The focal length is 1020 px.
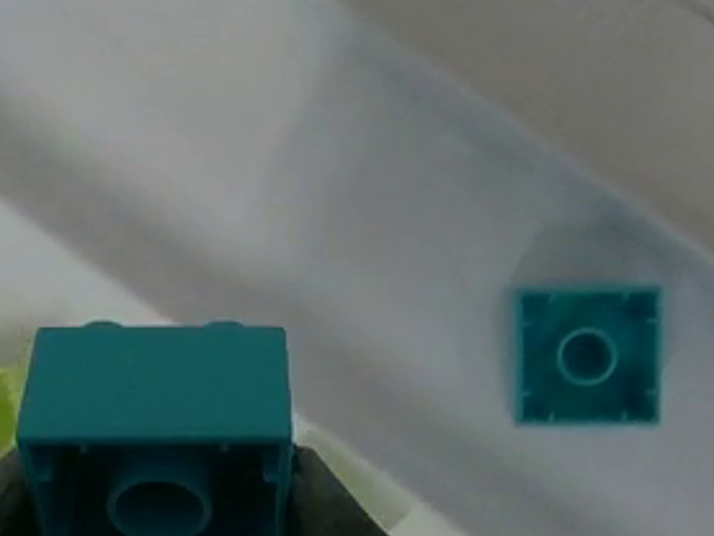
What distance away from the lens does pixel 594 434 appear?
0.259 metres

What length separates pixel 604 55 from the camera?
0.841ft

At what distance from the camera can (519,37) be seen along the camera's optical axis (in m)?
0.256

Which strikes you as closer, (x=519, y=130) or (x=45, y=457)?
(x=45, y=457)

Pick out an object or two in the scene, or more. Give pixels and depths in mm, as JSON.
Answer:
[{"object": "teal plastic brick", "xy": [153, 426], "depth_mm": 113}]

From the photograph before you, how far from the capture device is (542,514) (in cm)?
26.0

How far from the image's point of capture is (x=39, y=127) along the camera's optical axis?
25.8cm

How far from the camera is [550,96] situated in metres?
0.256

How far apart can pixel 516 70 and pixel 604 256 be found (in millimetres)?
50

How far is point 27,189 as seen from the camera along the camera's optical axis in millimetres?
258

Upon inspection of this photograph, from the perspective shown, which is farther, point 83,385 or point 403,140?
point 403,140

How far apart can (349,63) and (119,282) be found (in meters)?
0.080

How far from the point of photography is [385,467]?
0.260 m

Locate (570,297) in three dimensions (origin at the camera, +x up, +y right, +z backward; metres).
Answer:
(-0.007, 0.048, -0.239)

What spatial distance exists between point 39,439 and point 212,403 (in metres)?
0.020

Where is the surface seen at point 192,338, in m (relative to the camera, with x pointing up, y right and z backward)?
(-0.009, -0.021, -0.126)

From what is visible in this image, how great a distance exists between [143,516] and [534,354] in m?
0.136
